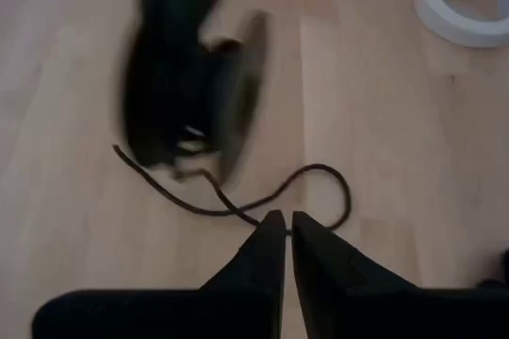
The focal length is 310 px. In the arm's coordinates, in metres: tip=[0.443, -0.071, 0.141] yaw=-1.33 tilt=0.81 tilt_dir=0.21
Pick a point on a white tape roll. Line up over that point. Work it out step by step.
White tape roll: at (468, 32)
Spot straight below the gripper: (267, 277)
Offset right in the image ≈ 0.208 m
Offset up in the image ≈ 0.232 m
Image right, in the arm's axes = (cos(yaw), sin(yaw)) = (cos(-1.33), sin(-1.33)) = (0.238, -0.971)
Image up, in the arm's axes = (-sin(yaw), cos(yaw)) = (0.971, 0.238)
Move = offset right * image right + offset up * image up = 0.208 * (0.238, -0.971) + 0.232 * (0.971, 0.238) = (0.275, -0.147) m
Target = tip + move = (0.443, -0.071) + (0.275, -0.147) = (0.718, -0.218) m
Distance to move = sqrt(0.275^2 + (-0.147)^2) = 0.312 m
Already lined up (within 0.02 m)? 0.312 >= 0.02, so no
